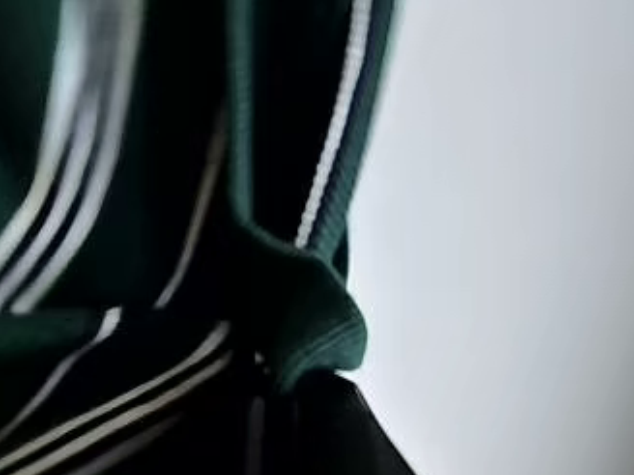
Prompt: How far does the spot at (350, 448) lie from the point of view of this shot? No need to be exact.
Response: approximately 0.07 meters

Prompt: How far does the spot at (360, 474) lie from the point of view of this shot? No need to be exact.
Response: approximately 0.06 meters

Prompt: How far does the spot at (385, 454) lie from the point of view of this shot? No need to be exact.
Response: approximately 0.07 meters

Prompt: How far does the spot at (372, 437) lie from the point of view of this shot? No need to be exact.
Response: approximately 0.07 meters

